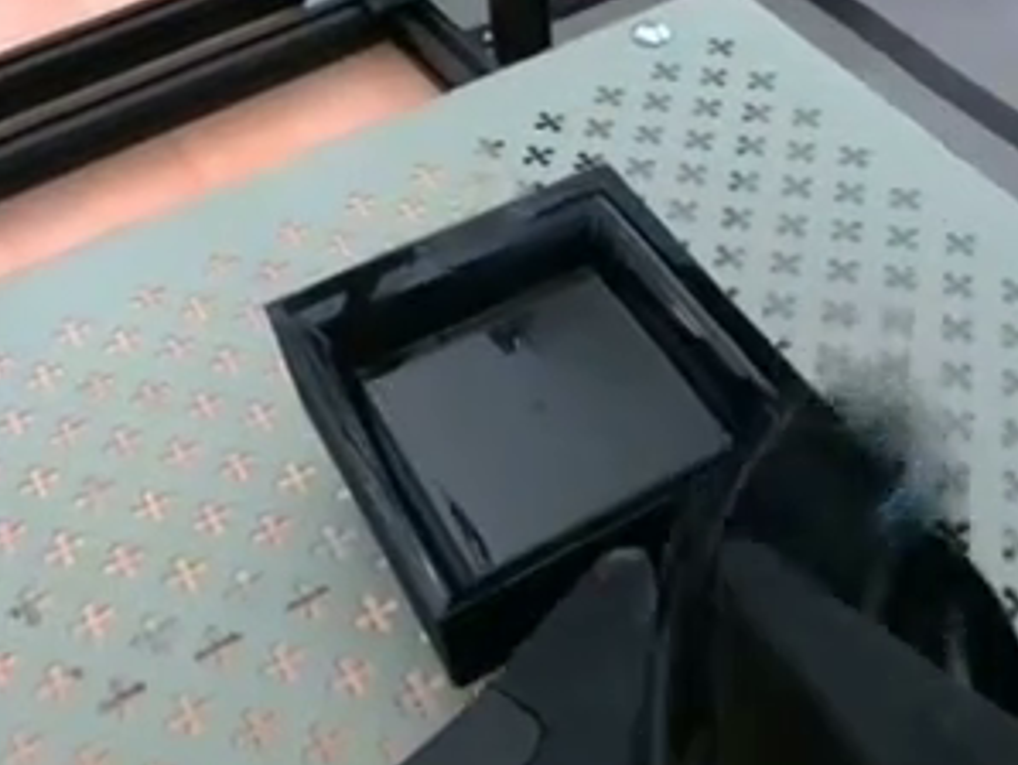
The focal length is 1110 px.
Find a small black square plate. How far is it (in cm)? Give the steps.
Pixel: (534, 370)
Opposite edges: (355, 501), (727, 298)
Size in the image = sqrt((727 - 355)**2 + (501 - 298)**2) = 424 px
Real size ~ 6.3 cm
Depth = focal length * real size / size in the image = 1110 * 6.3 / 424 = 16.5 cm
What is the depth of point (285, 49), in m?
0.49
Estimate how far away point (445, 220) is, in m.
0.23
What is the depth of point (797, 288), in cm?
21.5
